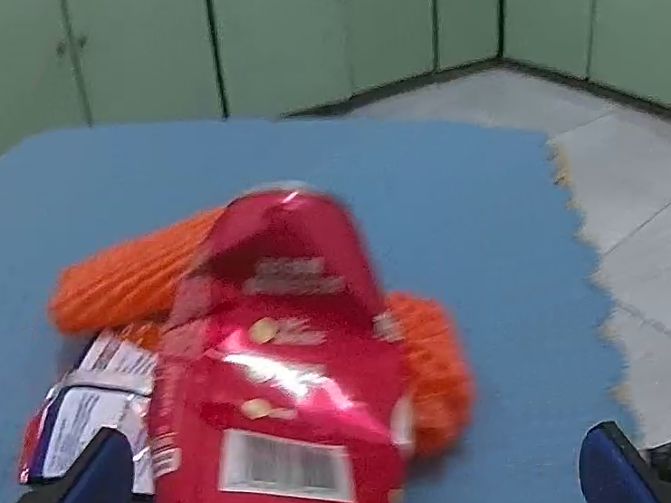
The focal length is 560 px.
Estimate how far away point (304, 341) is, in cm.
17.8
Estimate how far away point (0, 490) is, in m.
0.184
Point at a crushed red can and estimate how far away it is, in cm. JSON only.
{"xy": [277, 406], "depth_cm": 16.1}
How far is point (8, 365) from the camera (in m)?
0.246
